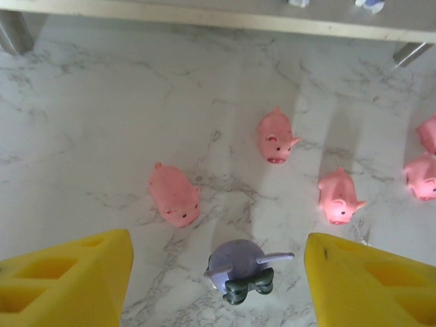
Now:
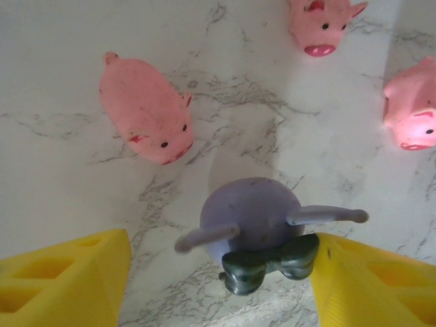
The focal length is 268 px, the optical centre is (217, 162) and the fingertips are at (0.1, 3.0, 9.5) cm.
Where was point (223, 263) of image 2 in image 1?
[226, 285]
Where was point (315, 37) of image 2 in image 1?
[273, 154]
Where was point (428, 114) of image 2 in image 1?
[340, 202]
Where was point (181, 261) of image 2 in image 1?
[187, 292]
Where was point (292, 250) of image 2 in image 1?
[260, 276]
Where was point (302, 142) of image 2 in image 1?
[266, 217]
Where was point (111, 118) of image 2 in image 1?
[154, 199]
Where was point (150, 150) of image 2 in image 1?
[176, 218]
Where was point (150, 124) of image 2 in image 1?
[178, 204]
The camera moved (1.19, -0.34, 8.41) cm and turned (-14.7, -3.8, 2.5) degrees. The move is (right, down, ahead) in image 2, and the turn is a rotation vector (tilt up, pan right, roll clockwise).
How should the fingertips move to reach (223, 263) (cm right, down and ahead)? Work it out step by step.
Same point in image 1: (226, 285)
Lens distortion: small
Without the rotation = (226, 285) rotated by (14.7, 3.8, -2.5) degrees = (246, 209)
Parallax in y = 209 − 263 = -54 px
Pixels from centre = 209 − 162 = 47 px
Depth = (focal length × move down − pixels from centre × move ahead) ÷ parallax = (268 × (-0.34) − 47 × 8.41) ÷ (-54) = (-91.12 − 395.27) ÷ (-54) = -486.39 ÷ (-54) = 9.0 cm
Right of the camera = (x − centre x) × depth ÷ focal length = (223 − 217) × 9.0 ÷ 268 = 0.2 cm
Down from the camera = (y − centre y) × depth ÷ focal length = (263 − 162) × 9.0 ÷ 268 = 3.4 cm
From the fingertips = (right, down, depth) − fingertips = (0.2, 3.4, 9.0) − (0.1, 3.0, 9.5) = (0.1, 0.4, -0.5) cm
Would the fingertips close on that exact spot? yes
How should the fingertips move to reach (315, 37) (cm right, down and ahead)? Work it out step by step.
Same point in image 1: (273, 154)
Lens distortion: small
Without the rotation = (273, 154) rotated by (14.7, 3.8, -2.5) degrees = (293, 79)
Parallax in y = 79 − 37 = 42 px
Pixels from centre = 79 − 162 = -83 px
Depth = (focal length × move down − pixels from centre × move ahead) ÷ parallax = (268 × (-0.34) − (-83) × 8.41) ÷ 42 = (-91.12 − (-698.03)) ÷ 42 = 606.91 ÷ 42 = 14.5 cm
Right of the camera = (x − centre x) × depth ÷ focal length = (315 − 217) × 14.5 ÷ 268 = 5.3 cm
Down from the camera = (y − centre y) × depth ÷ focal length = (37 − 162) × 14.5 ÷ 268 = -6.8 cm
From the fingertips = (right, down, depth) − fingertips = (5.3, -6.8, 14.5) − (0.1, 3.0, 9.5) = (5.2, -9.8, 5.0) cm
Would the fingertips close on that exact spot? no
